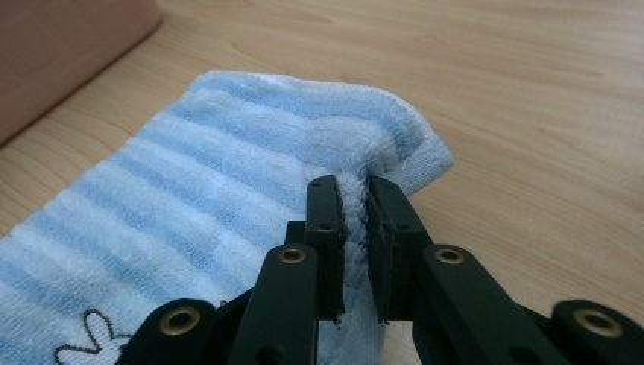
(1) Checking: how far is the spot at (351,234) from my camera right now? Report lengths in centimeters. Number only.
Solution: 9.2
(2) What distance is the spot at (31,88) from the camera at? Report lengths in centimeters. Number only.
Solution: 20.2
(3) How far is the spot at (410,92) away from the spot at (397,44)? Report lengths in centimeters. Number only.
Solution: 4.8
(4) Which is closest to the camera between the spot at (410,92) and the spot at (483,187)?
Solution: spot at (483,187)
